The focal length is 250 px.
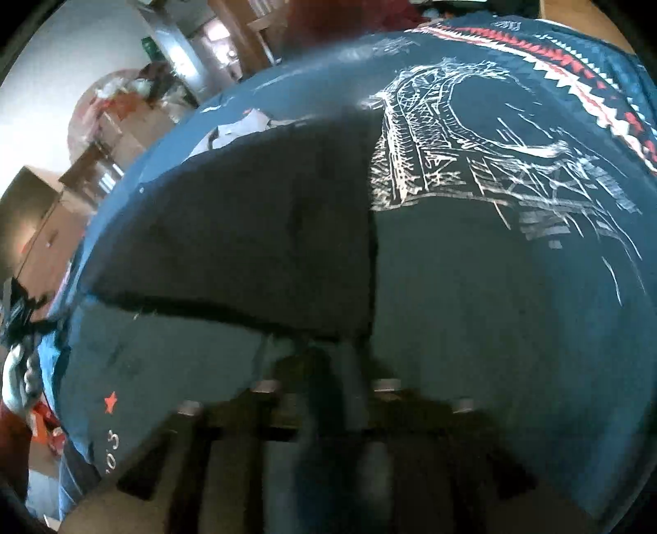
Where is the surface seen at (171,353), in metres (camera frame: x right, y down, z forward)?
(-0.124, 0.062, 0.167)

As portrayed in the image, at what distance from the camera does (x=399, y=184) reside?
0.17 metres

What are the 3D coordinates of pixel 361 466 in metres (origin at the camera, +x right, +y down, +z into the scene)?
(0.016, 0.088, 0.092)

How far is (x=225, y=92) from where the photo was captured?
34.56 inches

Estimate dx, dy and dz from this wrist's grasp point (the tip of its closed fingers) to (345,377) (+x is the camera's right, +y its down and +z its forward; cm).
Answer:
(0.9, 1.4, -1.1)

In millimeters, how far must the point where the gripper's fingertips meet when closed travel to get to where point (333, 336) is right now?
5

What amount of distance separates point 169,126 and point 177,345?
2.06 m

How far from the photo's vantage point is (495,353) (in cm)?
9.0

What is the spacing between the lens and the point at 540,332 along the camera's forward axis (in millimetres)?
81

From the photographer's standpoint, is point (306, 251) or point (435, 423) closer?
point (435, 423)

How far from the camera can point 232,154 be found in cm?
24.1

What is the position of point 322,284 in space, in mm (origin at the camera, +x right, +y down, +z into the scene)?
(-2, 6, 150)

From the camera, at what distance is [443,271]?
0.12 m

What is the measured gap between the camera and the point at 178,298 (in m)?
0.18

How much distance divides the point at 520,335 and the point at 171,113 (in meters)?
2.33

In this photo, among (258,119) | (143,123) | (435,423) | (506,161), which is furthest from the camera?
(143,123)

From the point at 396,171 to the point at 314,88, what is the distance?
13.17 inches

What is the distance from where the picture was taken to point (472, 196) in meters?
0.14

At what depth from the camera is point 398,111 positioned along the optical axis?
231mm

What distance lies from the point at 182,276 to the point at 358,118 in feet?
0.81

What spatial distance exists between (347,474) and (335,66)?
0.68 m

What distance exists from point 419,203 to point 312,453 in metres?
0.16

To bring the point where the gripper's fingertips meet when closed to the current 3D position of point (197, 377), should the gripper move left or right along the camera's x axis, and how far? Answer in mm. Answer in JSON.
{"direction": "left", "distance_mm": 91}

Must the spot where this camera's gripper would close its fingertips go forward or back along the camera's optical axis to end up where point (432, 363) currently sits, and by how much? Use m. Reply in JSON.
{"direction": "back", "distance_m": 0.026}

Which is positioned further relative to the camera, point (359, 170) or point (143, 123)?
point (143, 123)

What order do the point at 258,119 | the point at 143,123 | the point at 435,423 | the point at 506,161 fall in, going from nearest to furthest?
1. the point at 435,423
2. the point at 506,161
3. the point at 258,119
4. the point at 143,123

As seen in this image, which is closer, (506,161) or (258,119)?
(506,161)
